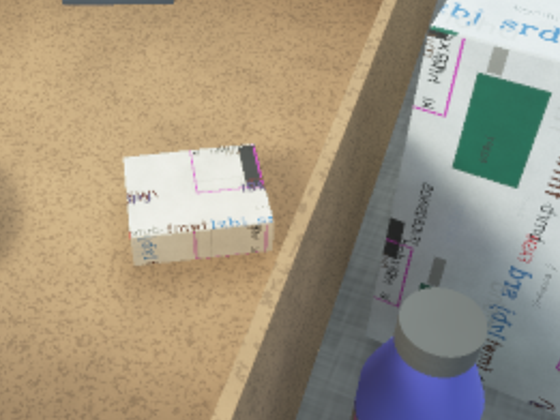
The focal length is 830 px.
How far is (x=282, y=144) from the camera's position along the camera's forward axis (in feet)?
1.90

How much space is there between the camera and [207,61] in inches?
25.20

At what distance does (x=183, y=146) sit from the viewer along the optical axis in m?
0.57

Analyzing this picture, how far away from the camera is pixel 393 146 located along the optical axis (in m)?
0.58

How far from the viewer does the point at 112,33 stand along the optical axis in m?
0.66

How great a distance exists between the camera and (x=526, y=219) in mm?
369

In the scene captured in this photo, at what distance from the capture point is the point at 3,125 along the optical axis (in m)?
0.58

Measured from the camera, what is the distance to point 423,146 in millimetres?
366
